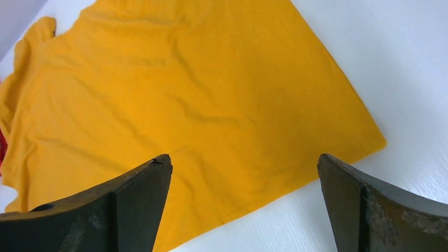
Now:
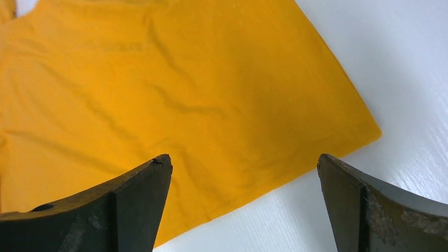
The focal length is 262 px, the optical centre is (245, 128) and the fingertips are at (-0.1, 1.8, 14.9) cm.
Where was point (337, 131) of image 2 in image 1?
[344, 140]
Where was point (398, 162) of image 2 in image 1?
[403, 170]
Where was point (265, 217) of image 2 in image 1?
[275, 222]
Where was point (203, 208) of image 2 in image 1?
[217, 212]
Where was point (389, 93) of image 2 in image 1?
[394, 105]
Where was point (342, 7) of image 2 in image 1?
[349, 27]
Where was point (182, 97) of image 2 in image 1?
[200, 108]
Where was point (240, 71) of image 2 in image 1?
[255, 84]
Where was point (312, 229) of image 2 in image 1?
[320, 234]
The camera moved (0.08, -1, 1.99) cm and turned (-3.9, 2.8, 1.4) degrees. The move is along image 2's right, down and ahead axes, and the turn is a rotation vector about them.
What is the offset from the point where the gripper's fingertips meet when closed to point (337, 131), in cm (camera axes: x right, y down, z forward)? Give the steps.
In image 1: (344, 140)
Lens distortion: small
Corrected for the turn = (344, 140) rotated by (3.9, -2.8, -1.4) degrees = (330, 120)
Parallax in y = 120 - 131 = -11 px
Pixels from centre = 120 - 128 = -8 px
Depth = (focal length × move down - pixels from centre × move ahead) / parallax = (262 × (-1) - (-8) × 1.99) / (-11) = (-262 - (-15.92)) / (-11) = -246.08 / (-11) = 22.4 cm
Right of the camera = (x - centre x) × depth / focal length = (337 - 245) × 22.4 / 262 = 7.9 cm
Down from the camera = (y - centre y) × depth / focal length = (131 - 128) × 22.4 / 262 = 0.3 cm
Offset = (right, down, depth) - fingertips = (7.9, 0.3, 22.4) - (-0.1, 1.8, 14.9) = (8.0, -1.5, 7.5) cm
If I closed now, would that point be between the fingertips? no
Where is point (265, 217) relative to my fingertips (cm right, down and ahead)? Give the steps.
In image 1: (275, 222)
Lens distortion: small
Corrected for the turn = (275, 222) rotated by (3.9, -2.8, -1.4) degrees = (264, 201)
Parallax in y = 201 - 217 = -16 px
Pixels from centre = 201 - 128 = 73 px
Depth = (focal length × move down - pixels from centre × move ahead) / parallax = (262 × (-1) - 73 × 1.99) / (-16) = (-262 - 145.27) / (-16) = -407.27 / (-16) = 25.5 cm
Right of the camera = (x - centre x) × depth / focal length = (265 - 245) × 25.5 / 262 = 1.9 cm
Down from the camera = (y - centre y) × depth / focal length = (217 - 128) × 25.5 / 262 = 8.7 cm
Offset = (right, down, depth) - fingertips = (1.9, 8.7, 25.5) - (-0.1, 1.8, 14.9) = (2.0, 6.9, 10.6) cm
If I closed now, would that point be between the fingertips? no
